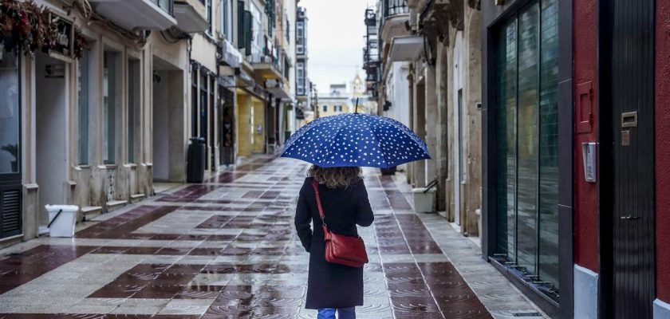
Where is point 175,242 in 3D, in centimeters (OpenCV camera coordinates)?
(-229, 119, 1028)

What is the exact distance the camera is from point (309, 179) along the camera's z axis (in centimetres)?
456

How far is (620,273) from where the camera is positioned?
16.0ft

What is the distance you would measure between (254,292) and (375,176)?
19353mm

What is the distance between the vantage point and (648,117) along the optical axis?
436 centimetres

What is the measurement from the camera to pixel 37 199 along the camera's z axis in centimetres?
1035

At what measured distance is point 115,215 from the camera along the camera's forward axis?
1335 centimetres

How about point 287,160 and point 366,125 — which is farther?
point 287,160

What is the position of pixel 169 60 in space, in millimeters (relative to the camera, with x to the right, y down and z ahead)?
(-4375, -2625, 18922)

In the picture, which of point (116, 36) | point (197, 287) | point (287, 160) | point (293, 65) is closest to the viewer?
point (197, 287)

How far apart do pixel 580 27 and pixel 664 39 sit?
1.41 m

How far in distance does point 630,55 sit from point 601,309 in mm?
1792

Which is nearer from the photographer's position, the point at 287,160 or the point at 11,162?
the point at 11,162

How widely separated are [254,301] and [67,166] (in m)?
6.60

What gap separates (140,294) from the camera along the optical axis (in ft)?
22.7

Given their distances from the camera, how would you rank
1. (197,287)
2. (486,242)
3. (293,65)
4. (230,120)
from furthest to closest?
(293,65)
(230,120)
(486,242)
(197,287)

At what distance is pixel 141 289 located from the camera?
7.14 meters

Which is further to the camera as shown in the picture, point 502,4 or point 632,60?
point 502,4

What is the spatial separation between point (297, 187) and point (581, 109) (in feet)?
49.8

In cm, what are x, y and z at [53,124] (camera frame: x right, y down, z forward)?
(-470, -58, 1192)

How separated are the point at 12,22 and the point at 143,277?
4.01m

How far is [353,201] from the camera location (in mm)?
4492

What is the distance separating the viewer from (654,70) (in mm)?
4281
